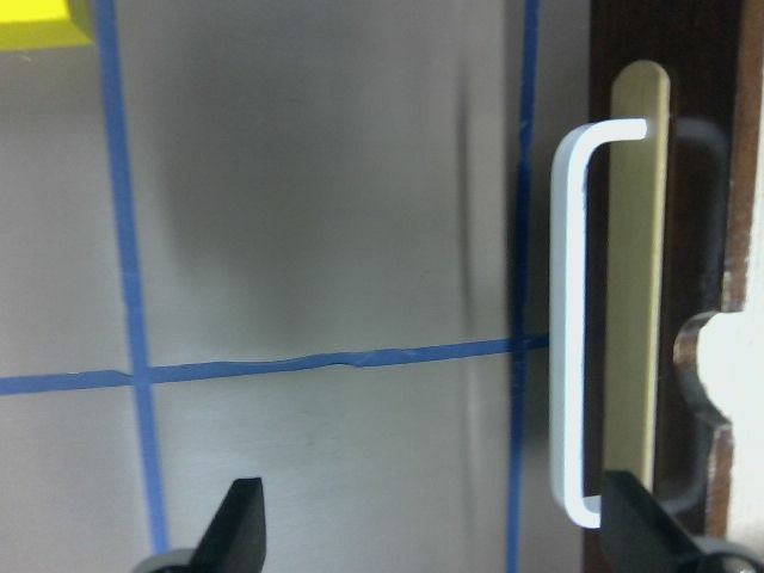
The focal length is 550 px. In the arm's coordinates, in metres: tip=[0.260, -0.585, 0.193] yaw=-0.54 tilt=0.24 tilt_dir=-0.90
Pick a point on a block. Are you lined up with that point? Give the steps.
Block: pixel (32, 24)
Where the gripper would land: (333, 321)
Gap right in the image ≈ -0.139 m
Gap up in the image ≈ 0.159 m
Image right, in the arm's axes = (cos(yaw), sin(yaw)) = (cos(-0.54), sin(-0.54)) = (0.858, -0.514)
Image up, in the arm's axes = (-sin(yaw), cos(yaw)) = (0.514, 0.858)
Move = gap right × image right + gap up × image up = -0.139 × (0.858, -0.514) + 0.159 × (0.514, 0.858) = (-0.038, 0.208) m
Target = tip + move = (0.260, -0.585) + (-0.038, 0.208) = (0.222, -0.377) m
Distance to move = √((-0.038)² + 0.208²) = 0.211 m
Lined up (within 0.02 m)? 0.211 ≥ 0.02, so no
